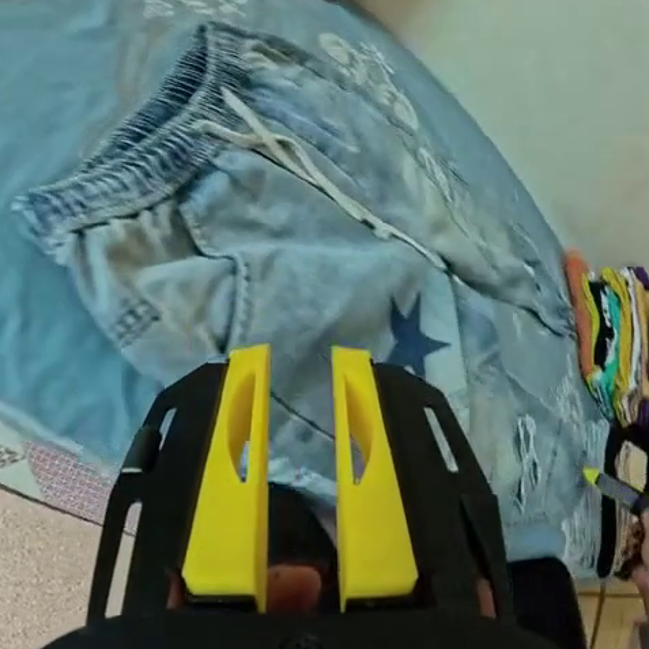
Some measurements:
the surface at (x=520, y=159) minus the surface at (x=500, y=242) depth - 0.250 m
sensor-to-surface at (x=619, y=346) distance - 0.858 m
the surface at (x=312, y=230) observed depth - 0.362 m
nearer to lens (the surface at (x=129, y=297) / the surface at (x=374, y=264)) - the surface at (x=129, y=297)
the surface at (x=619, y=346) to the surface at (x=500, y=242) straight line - 0.500 m
